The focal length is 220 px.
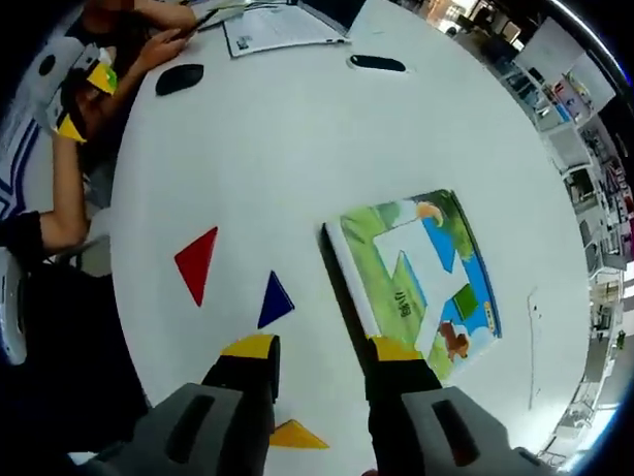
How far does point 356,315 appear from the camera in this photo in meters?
0.20

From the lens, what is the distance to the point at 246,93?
0.872ft

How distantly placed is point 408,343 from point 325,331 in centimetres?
8.1

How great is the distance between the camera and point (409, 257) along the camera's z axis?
0.662ft

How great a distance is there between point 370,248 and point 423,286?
0.07 m

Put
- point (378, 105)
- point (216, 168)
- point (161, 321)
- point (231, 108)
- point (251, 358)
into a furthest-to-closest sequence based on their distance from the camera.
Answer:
point (378, 105)
point (231, 108)
point (216, 168)
point (161, 321)
point (251, 358)

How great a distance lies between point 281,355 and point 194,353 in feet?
0.30

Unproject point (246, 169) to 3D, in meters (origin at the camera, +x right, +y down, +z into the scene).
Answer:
(-0.081, -0.077, 0.231)

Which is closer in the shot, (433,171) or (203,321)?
(203,321)

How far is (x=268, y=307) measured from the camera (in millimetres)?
197

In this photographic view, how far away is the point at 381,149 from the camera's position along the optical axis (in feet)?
0.85

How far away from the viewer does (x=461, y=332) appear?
18.3cm

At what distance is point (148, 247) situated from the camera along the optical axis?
0.643 ft

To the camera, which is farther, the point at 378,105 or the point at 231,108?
the point at 378,105

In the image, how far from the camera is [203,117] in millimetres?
248

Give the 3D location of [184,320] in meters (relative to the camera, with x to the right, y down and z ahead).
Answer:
(-0.137, 0.085, 0.183)

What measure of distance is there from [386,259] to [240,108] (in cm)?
27.4

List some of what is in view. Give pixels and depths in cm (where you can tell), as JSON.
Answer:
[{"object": "pattern sheet", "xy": [417, 277], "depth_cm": 19.7}, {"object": "yellow triangle", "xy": [295, 436]}, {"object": "red triangle", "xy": [198, 263], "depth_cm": 20.0}, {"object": "white desk", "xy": [298, 122], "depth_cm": 25.7}, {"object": "blue triangle", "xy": [275, 299], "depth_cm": 20.0}]
